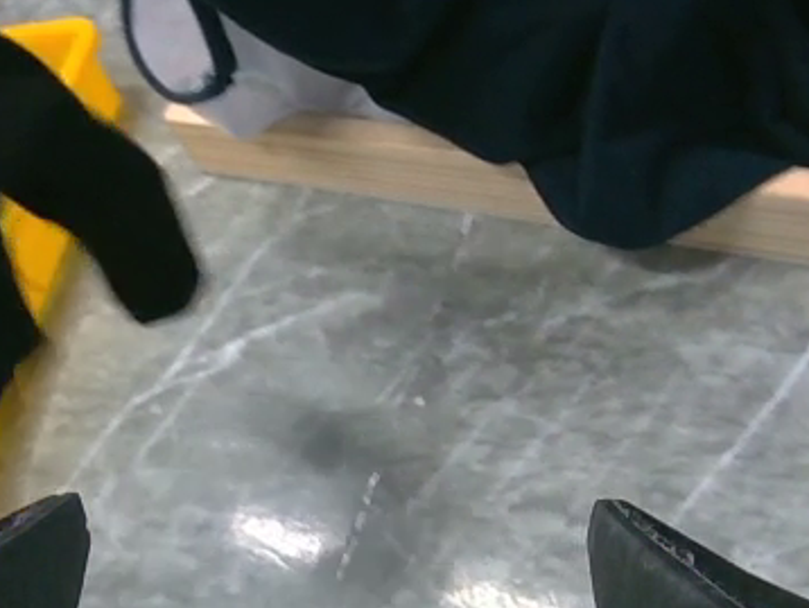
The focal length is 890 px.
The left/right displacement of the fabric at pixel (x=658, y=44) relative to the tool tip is 12.6 centimetres right.
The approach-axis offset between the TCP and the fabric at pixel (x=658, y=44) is 27.2 centimetres.
